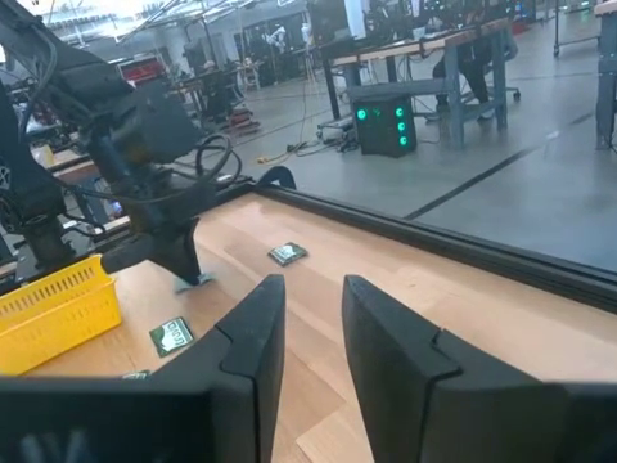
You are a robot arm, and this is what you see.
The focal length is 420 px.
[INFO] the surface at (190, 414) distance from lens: 32 millimeters
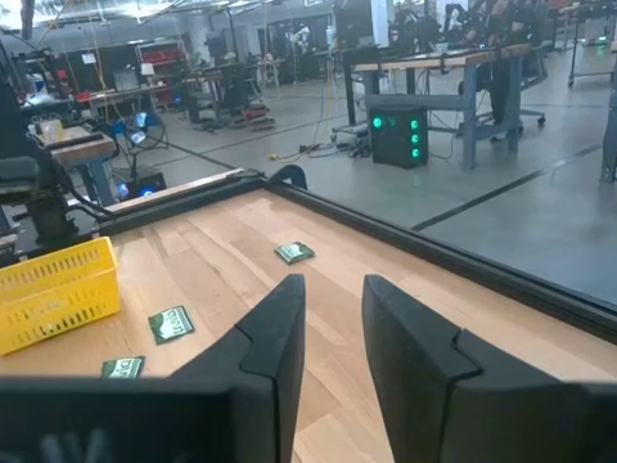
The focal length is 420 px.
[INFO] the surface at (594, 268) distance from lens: 1764 millimeters
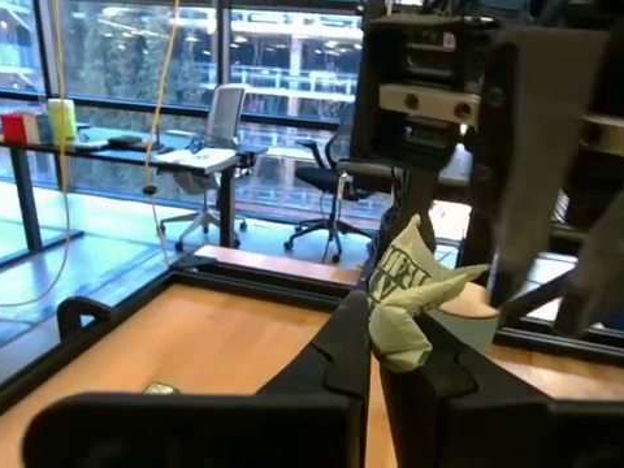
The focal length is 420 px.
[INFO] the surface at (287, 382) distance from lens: 61 millimeters
